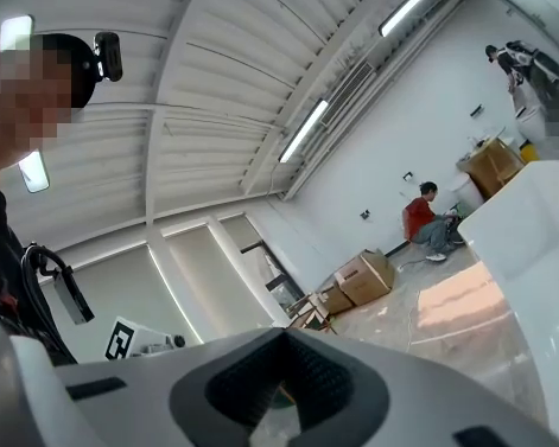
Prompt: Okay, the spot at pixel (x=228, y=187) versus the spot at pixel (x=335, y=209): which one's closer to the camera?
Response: the spot at pixel (x=228, y=187)

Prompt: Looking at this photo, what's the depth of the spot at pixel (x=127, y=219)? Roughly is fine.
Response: around 1.8 meters

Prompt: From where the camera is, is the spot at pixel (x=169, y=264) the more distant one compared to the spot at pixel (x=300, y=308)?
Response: no

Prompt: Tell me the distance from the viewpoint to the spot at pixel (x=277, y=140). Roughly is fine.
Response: around 2.5 meters

